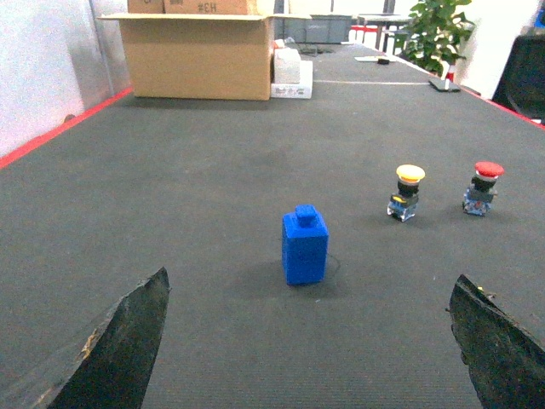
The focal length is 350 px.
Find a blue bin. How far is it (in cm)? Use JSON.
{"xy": [305, 234], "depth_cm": 37.4}
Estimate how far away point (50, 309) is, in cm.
37.2
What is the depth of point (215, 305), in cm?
37.8
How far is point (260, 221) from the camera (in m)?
0.52
